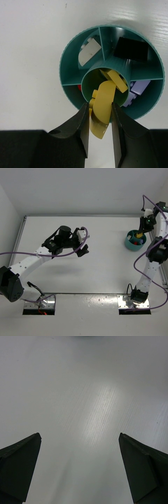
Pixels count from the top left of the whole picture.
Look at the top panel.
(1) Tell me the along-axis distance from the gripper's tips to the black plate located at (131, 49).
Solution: Roughly 9.4 cm ahead of the tips.
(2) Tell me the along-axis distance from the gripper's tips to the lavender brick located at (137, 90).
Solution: Roughly 6.0 cm ahead of the tips.
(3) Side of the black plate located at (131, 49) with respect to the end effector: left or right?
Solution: For the black plate located at (131, 49), it's right.
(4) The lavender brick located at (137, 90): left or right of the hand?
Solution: Should be right.
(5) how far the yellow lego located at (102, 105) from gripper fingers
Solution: 0.4 cm.
